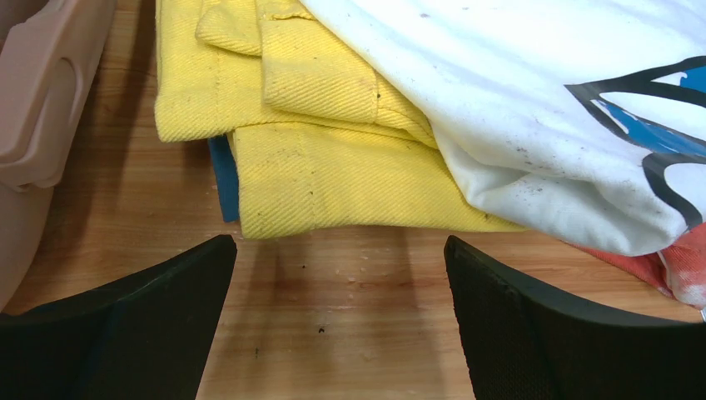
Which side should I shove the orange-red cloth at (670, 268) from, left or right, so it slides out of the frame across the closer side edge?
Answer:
left
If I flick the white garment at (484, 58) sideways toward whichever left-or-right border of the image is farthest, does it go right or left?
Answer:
left
